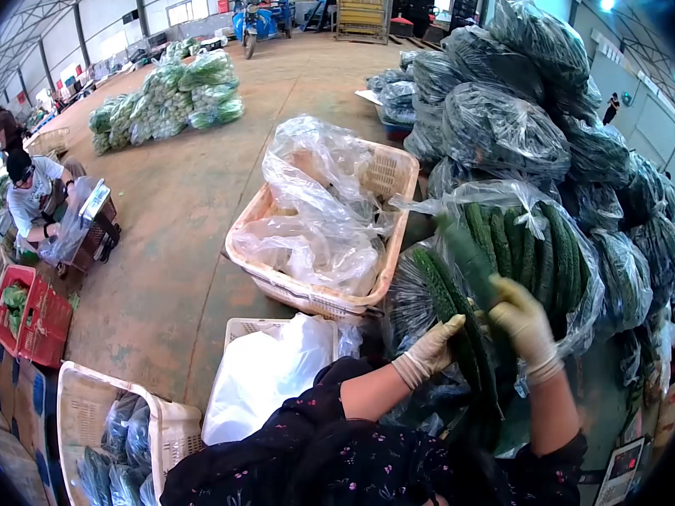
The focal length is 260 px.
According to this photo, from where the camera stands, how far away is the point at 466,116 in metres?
0.619

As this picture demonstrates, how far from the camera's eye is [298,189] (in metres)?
0.750

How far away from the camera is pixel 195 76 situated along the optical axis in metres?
1.332

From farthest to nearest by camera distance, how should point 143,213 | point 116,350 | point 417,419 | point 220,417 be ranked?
1. point 143,213
2. point 116,350
3. point 417,419
4. point 220,417

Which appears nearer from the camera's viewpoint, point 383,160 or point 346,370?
point 346,370

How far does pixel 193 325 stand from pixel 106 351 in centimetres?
50.3

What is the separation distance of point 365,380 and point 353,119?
1879 mm

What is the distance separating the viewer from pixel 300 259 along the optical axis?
0.615 m

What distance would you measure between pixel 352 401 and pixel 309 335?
0.369 m

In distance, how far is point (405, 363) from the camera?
374mm

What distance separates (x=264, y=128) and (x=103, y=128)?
168.9cm

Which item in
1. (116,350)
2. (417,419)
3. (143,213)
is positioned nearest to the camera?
(417,419)

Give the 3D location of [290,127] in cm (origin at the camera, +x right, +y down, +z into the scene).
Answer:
(-16.9, -46.4, 86.3)

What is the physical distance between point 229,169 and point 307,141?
698 millimetres

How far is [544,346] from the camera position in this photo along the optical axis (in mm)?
246

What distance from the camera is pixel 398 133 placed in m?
1.592

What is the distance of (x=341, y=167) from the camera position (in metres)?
0.964

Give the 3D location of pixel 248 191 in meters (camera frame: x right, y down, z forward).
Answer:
(-0.474, -0.330, 1.297)

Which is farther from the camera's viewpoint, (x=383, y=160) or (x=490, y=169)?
(x=383, y=160)

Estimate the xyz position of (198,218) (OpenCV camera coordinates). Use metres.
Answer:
(-0.718, -0.178, 1.188)

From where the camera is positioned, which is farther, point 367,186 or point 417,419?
point 367,186

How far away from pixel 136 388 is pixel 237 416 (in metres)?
0.292

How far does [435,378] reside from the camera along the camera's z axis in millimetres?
609
